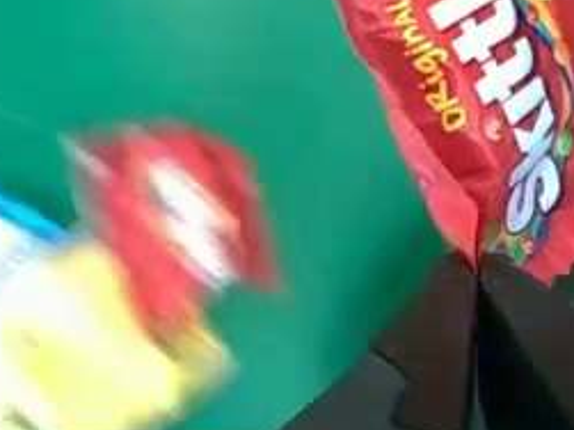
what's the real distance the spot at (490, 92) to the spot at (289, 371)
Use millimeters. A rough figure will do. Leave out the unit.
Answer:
266
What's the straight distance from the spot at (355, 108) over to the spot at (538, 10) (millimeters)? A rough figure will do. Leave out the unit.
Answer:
234
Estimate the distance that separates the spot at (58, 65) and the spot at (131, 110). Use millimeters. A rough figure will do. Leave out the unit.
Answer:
35
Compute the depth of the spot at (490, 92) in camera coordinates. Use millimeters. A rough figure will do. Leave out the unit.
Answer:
107
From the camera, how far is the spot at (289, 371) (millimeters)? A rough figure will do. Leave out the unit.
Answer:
356
